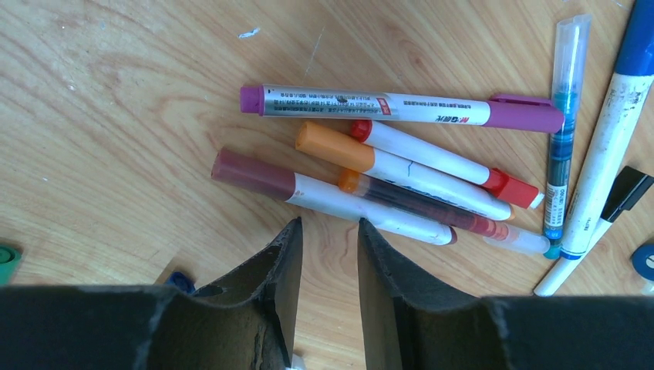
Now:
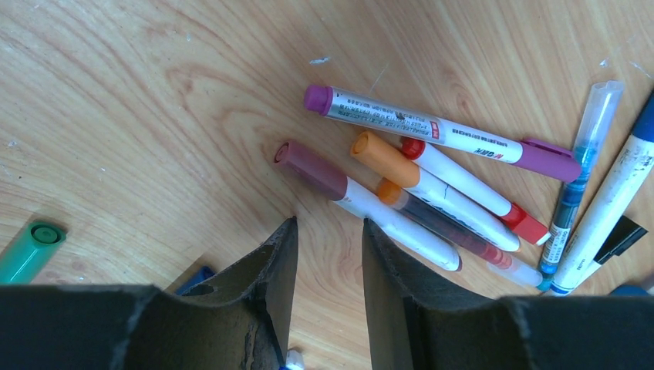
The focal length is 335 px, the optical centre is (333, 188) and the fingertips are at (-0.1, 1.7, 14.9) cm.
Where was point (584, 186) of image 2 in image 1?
[571, 135]
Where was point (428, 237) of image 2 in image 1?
[406, 218]
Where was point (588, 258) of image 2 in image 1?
[594, 216]
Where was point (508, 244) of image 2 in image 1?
[498, 213]
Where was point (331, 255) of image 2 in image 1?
[310, 245]
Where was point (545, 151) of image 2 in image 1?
[518, 105]
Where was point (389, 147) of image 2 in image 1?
[335, 133]
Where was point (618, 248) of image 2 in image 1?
[626, 202]
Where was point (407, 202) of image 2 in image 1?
[370, 186]
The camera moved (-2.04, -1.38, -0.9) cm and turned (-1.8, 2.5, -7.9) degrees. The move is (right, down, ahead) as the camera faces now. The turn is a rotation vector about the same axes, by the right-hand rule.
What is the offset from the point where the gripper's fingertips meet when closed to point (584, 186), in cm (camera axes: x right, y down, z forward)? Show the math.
Same point in image 1: (571, 135)
Lens distortion: small
Corrected for the turn = (571, 135) rotated by (1.8, -2.5, 7.9) degrees = (556, 157)
Disparity in y = 157 − 186 = -29 px
Pixels from centre = 157 − 188 = -31 px
Depth = (focal length × move down − pixels from centre × move ahead) / disparity = (335 × (-1.38) − (-31) × (-0.9)) / (-29) = (-462.3 − 27.9) / (-29) = -490.2 / (-29) = 16.9 cm
Right of the camera ≈ 12.9 cm
Down from the camera ≈ -0.1 cm
Offset = (right, down, depth) − fingertips = (12.9, -0.1, 16.9) − (-0.1, 1.7, 14.9) = (13.0, -1.8, 2.0) cm
If I closed now, would that point be between the fingertips? no
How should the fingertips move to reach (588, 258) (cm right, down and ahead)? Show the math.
Same point in image 1: (594, 216)
Lens distortion: small
Corrected for the turn = (594, 216) rotated by (1.8, -2.5, 7.9) degrees = (565, 238)
Disparity in x = 565 − 588 = -23 px
Pixels from centre = 565 − 333 = 232 px
Depth = (focal length × move right − pixels from centre × move ahead) / disparity = (335 × (-2.04) − 232 × (-0.9)) / (-23) = (-683.4 − (-208.8)) / (-23) = -474.6 / (-23) = 20.6 cm
Right of the camera ≈ 16.0 cm
Down from the camera ≈ 4.4 cm
Offset = (right, down, depth) − fingertips = (16.0, 4.4, 20.6) − (-0.1, 1.7, 14.9) = (16.1, 2.7, 5.7) cm
If I closed now, would that point be between the fingertips? no
